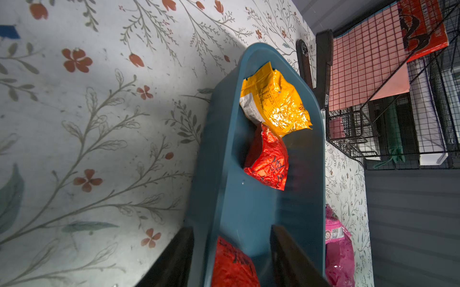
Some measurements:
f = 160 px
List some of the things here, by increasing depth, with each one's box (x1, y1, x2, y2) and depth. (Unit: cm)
red package: [211, 237, 260, 287]; 12.1 cm
yellow foil packet: [240, 62, 312, 137]; 17.6 cm
red package: [244, 123, 288, 190]; 17.6 cm
pink plastic packet: [325, 204, 351, 244]; 24.0 cm
pink cloth: [329, 4, 409, 110]; 37.4 cm

